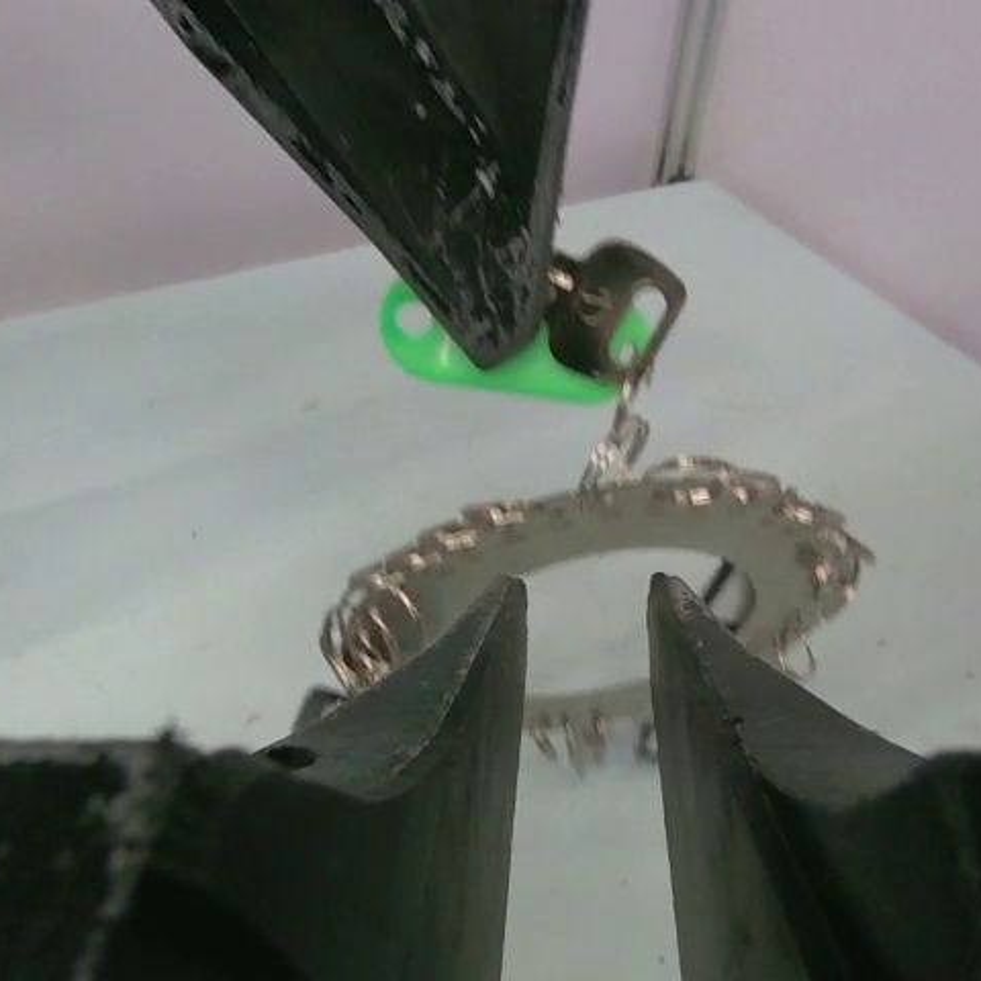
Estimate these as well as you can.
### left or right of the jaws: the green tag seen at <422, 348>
left

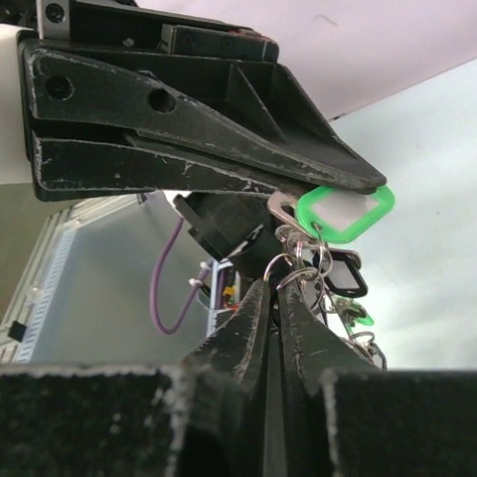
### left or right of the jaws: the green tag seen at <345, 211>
right

